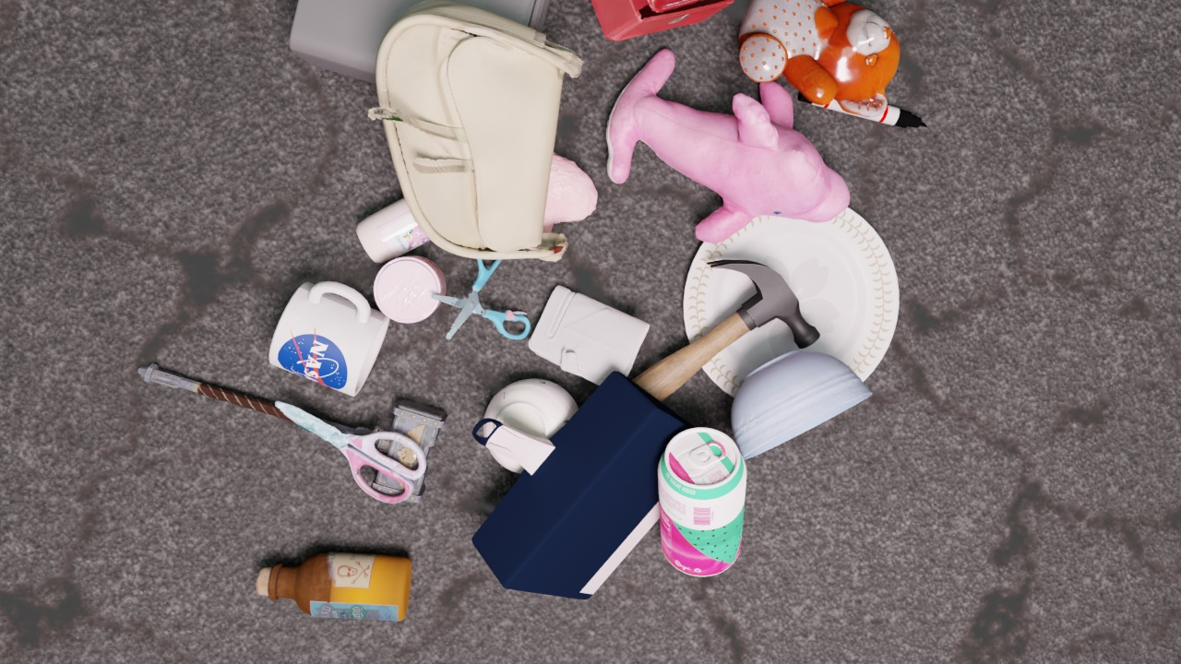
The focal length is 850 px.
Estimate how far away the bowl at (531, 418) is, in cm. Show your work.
Opposite edges: (561, 386), (494, 459)
Real span across the view ≈ 10.5 cm
Apparent span = sqrt((561 - 494)^2 + (459 - 386)^2) = 99 px
Distance from the camera = focal length * real span / apparent span = 850 * 10.5 / 99 = 90.2 cm
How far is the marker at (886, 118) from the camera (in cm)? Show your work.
Opposite edges: (798, 93), (926, 124)
Real span across the view ≈ 14.3 cm
Apparent span = sqrt((926 - 798)^2 + (124 - 93)^2) = 132 px
Distance from the camera = focal length * real span / apparent span = 850 * 14.3 / 132 = 92.1 cm
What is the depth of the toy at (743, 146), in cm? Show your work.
Opposite edges: (608, 175), (840, 175)
Real span across the view ≈ 23.5 cm
Apparent span = 840 - 608 = 232 px
Distance from the camera = focal length * real span / apparent span = 850 * 23.5 / 232 = 86.1 cm
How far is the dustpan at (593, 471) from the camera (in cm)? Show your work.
Opposite edges: (662, 403), (508, 589)
Real span across the view ≈ 24.9 cm
Apparent span = sqrt((662 - 508)^2 + (589 - 403)^2) = 241 px
Distance from the camera = focal length * real span / apparent span = 850 * 24.9 / 241 = 87.8 cm
